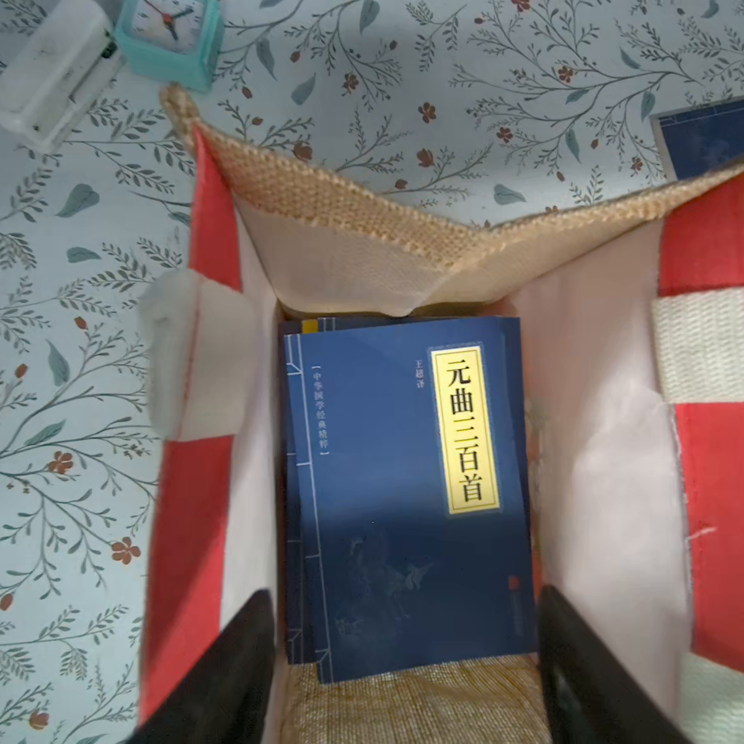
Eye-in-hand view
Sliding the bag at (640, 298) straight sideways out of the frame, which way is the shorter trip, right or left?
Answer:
Right.
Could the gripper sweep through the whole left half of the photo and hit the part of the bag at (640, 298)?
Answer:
No.
